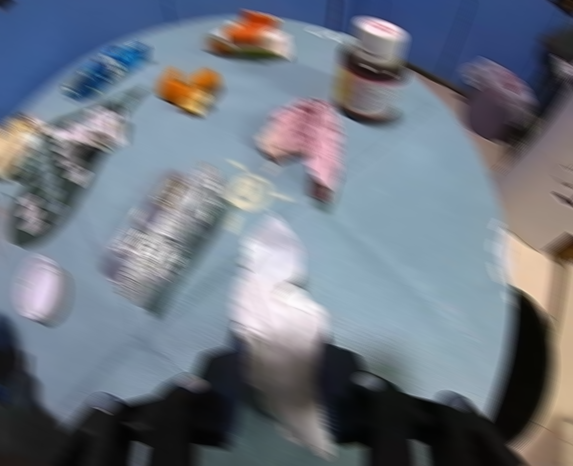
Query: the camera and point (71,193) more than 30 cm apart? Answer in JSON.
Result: {"value": false}
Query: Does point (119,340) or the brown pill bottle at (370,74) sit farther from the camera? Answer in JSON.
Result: {"value": "brown pill bottle at (370,74)"}
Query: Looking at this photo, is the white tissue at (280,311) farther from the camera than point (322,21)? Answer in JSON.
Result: {"value": false}
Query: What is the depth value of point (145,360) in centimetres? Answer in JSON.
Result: {"value_cm": 12.1}
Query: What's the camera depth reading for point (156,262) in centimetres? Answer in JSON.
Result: {"value_cm": 12.1}
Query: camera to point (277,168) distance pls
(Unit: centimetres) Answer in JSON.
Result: {"value_cm": 17.0}
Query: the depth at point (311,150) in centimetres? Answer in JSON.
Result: {"value_cm": 14.9}
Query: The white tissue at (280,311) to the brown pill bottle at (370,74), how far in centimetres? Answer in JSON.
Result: {"value_cm": 14.8}
